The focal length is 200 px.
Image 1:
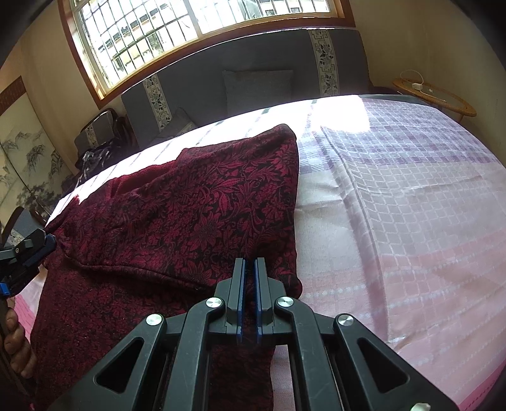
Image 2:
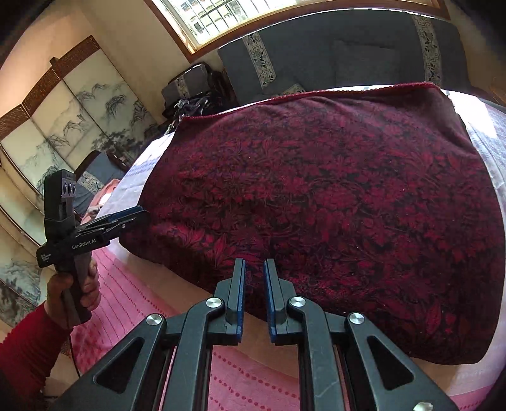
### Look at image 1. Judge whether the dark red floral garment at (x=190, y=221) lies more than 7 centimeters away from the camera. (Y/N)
Y

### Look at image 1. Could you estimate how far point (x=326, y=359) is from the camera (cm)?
around 4.8 centimeters

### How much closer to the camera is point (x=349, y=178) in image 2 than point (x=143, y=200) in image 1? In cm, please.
6.8 centimeters

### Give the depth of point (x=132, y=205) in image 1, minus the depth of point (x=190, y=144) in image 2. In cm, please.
-6.4 centimeters

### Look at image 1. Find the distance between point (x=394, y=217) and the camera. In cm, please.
around 12.7 centimeters

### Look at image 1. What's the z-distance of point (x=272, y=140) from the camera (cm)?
around 18.1 centimeters

